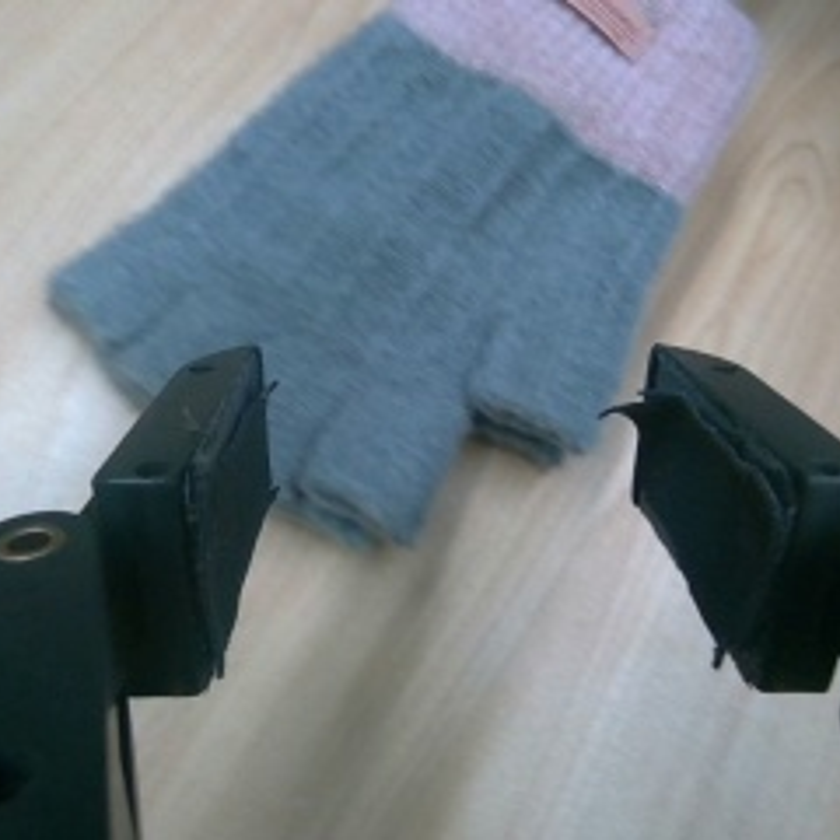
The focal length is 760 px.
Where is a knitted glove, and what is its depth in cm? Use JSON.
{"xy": [414, 236], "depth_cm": 17.0}
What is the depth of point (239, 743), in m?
0.14
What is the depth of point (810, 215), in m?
0.20
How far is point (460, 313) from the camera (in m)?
0.17
